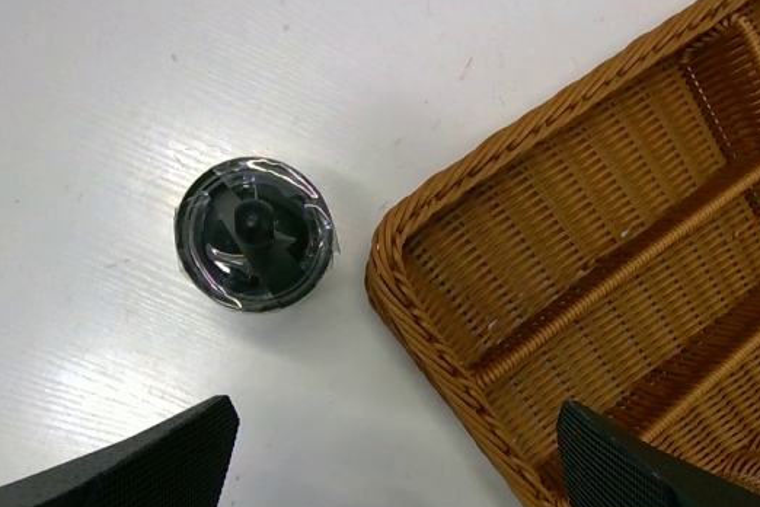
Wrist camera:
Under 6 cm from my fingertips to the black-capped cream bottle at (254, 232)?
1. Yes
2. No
2
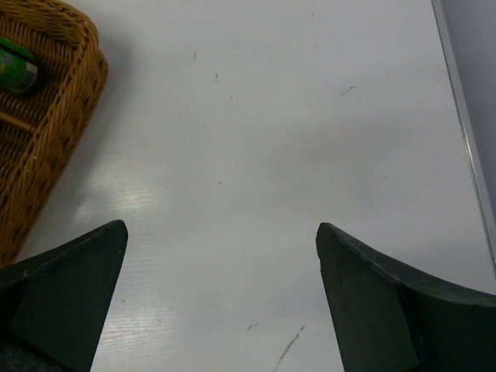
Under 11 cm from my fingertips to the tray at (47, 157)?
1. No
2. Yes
1
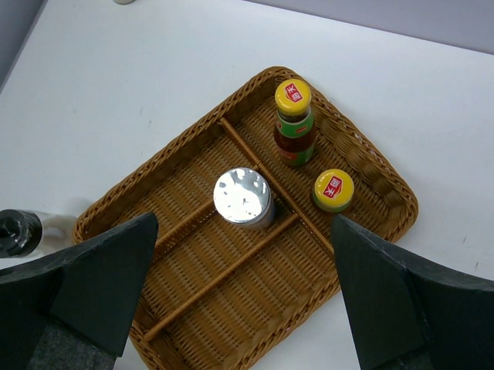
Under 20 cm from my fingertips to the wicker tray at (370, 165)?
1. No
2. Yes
1
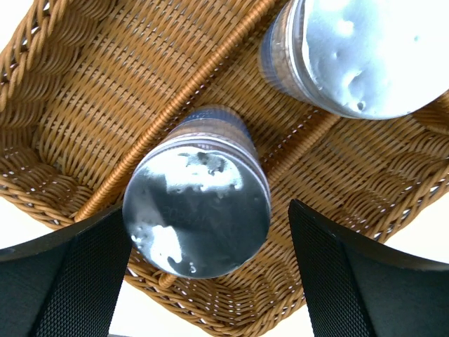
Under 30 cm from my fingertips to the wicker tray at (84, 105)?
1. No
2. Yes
2
